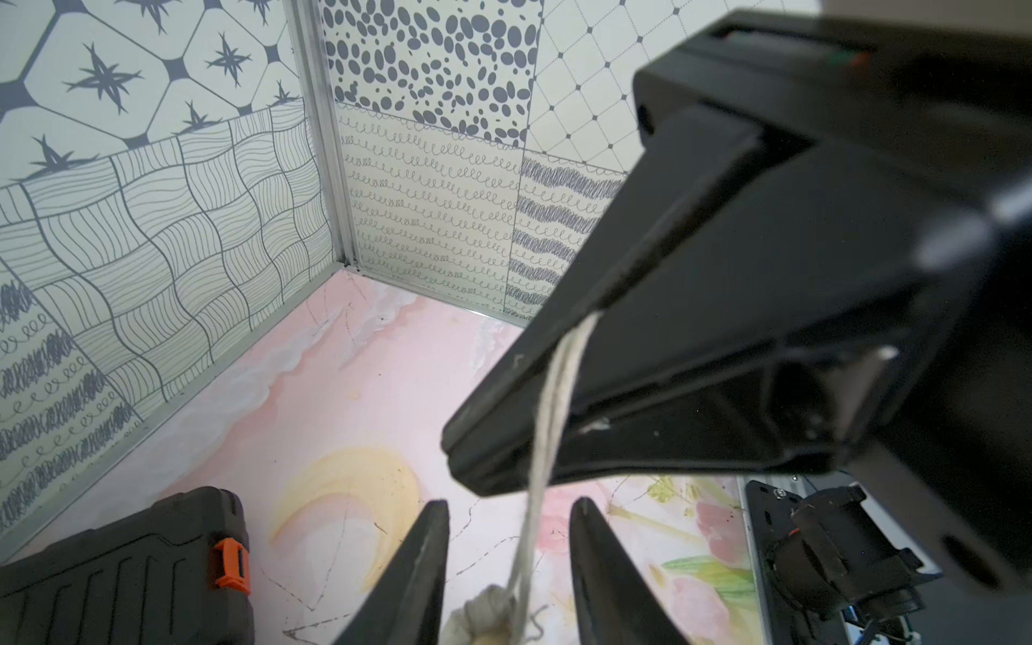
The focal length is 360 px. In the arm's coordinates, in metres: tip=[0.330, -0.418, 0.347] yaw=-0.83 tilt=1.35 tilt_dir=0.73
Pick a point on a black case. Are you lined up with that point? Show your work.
Black case: at (120, 583)
Where the gripper would land, going straight down: (509, 518)
Gap right in the image ≈ -0.279 m
Gap up in the image ≈ 0.048 m (measured in the arm's xy plane; from this camera angle, the point appears below the landing spot)
Image right, in the arm's axes = (cos(yaw), sin(yaw)) = (cos(-0.83), sin(-0.83)) = (0.675, -0.738)
Image up, in the arm's axes = (-sin(yaw), cos(yaw)) = (0.738, 0.675)
Move = gap right × image right + gap up × image up = -0.279 × (0.675, -0.738) + 0.048 × (0.738, 0.675) = (-0.153, 0.238) m
Goal = tip + move = (0.330, -0.418) + (-0.153, 0.238) = (0.177, -0.180) m
Distance to move = √((-0.153)² + 0.238²) = 0.283 m
Lined up (within 0.02 m)? 0.283 ≥ 0.02, so no
